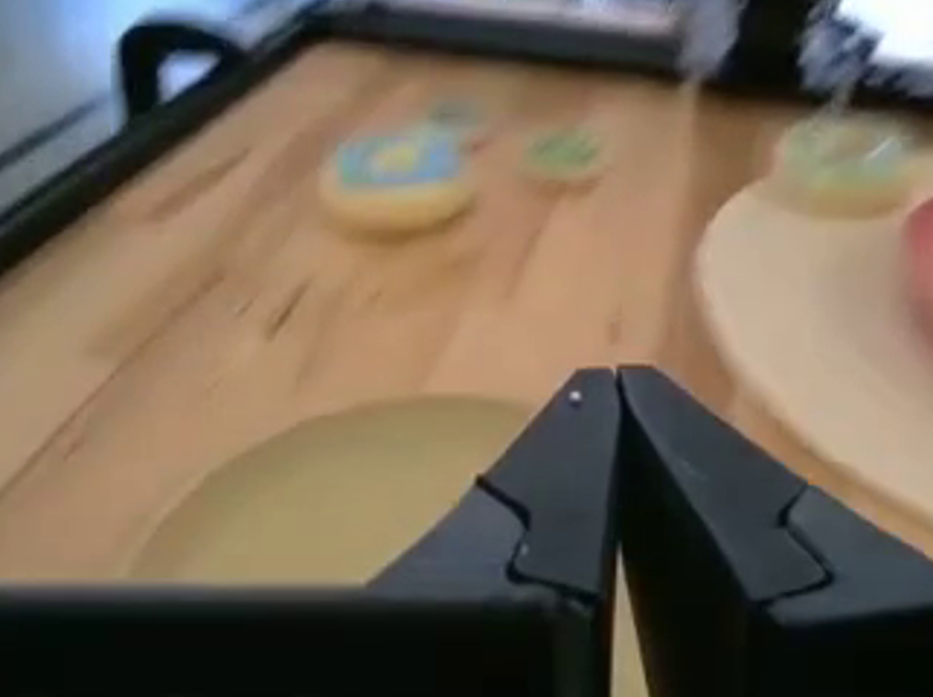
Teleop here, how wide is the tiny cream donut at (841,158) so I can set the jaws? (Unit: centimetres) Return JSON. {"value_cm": 8.0}
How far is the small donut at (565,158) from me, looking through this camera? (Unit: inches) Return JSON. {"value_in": 23.7}
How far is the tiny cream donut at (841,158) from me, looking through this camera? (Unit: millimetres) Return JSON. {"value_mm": 571}
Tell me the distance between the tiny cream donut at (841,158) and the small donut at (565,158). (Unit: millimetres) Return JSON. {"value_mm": 170}
